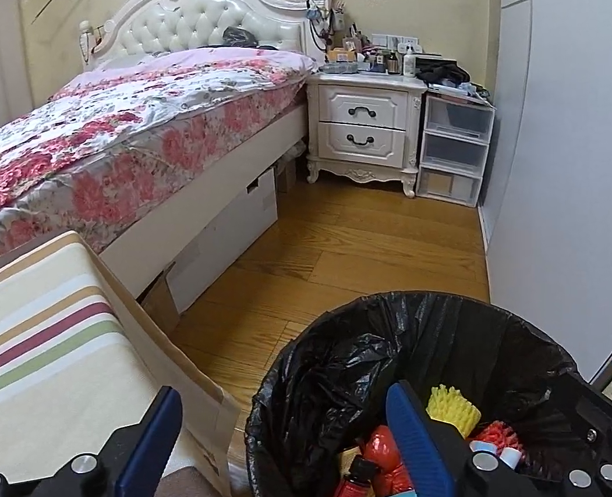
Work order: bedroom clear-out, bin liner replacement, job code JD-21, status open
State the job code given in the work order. JD-21
What is the depth value of the point at 255,240 (centimeters)? 138
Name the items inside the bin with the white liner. The liner is black; it holds a yellow bristly item and red items, among others
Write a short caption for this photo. Bedroom with a lined bin in front
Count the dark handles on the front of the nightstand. Two
which is deeper the white nightstand seen at 363,128 or the floral quilt seen at 116,155 white nightstand
